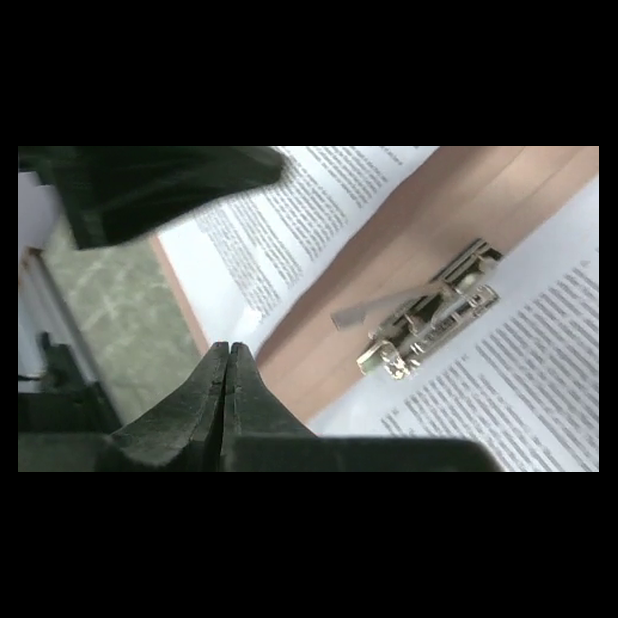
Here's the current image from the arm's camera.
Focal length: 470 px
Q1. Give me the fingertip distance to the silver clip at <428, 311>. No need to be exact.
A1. 15 cm

